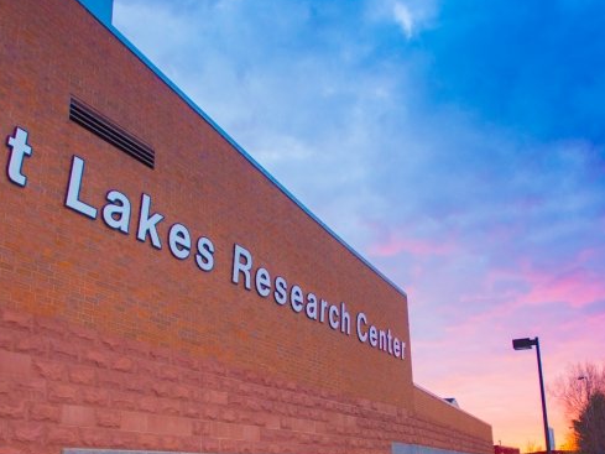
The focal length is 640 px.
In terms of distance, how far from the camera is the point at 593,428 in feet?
152

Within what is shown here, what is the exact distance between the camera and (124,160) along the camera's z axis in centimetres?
1073

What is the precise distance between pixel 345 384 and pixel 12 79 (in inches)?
512

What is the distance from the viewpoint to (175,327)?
36.6ft

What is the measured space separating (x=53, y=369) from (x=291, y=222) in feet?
31.5

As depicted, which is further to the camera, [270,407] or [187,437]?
[270,407]

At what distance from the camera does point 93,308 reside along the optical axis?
941cm

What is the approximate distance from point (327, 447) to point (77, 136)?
413 inches

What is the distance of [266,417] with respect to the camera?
13.7 m

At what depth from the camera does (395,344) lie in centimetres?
2446

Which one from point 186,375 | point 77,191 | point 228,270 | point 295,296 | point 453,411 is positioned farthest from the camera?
point 453,411

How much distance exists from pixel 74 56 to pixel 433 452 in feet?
72.2

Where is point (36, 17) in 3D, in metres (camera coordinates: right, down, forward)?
(-3.96, -3.10, 9.58)

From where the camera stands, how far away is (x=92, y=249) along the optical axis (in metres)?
9.60

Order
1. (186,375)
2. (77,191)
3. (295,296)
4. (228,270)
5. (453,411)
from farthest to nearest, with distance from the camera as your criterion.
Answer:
(453,411) → (295,296) → (228,270) → (186,375) → (77,191)

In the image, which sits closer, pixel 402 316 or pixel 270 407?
pixel 270 407

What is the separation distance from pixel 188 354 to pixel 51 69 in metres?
5.25

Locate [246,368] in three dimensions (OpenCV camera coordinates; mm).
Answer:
(-1184, 2982, 13355)

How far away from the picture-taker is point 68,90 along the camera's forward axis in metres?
9.86

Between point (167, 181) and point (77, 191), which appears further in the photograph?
point (167, 181)

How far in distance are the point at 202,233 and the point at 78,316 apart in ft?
12.9

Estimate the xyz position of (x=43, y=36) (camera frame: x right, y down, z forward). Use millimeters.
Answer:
(-3862, -2830, 9600)

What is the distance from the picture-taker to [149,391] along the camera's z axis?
33.3 ft
